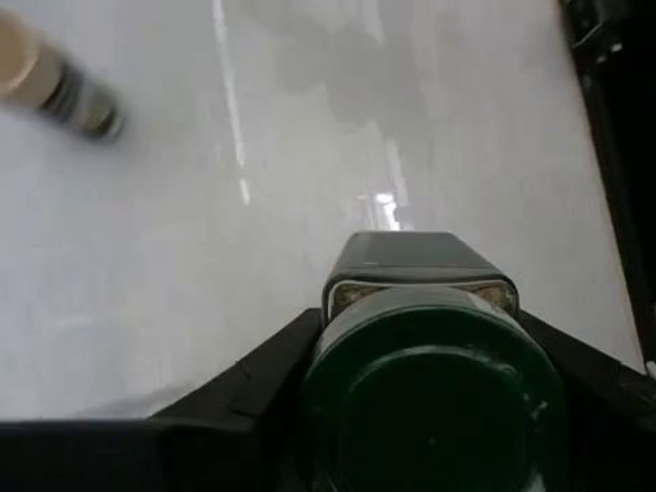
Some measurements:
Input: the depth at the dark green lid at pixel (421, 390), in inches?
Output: 2.7 in
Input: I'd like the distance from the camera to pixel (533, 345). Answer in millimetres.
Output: 68 mm
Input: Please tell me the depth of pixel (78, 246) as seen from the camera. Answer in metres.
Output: 0.394 m
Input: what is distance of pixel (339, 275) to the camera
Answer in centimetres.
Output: 9.8 cm
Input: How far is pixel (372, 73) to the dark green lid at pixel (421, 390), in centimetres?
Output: 37.2 cm
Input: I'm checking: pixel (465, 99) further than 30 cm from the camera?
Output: yes
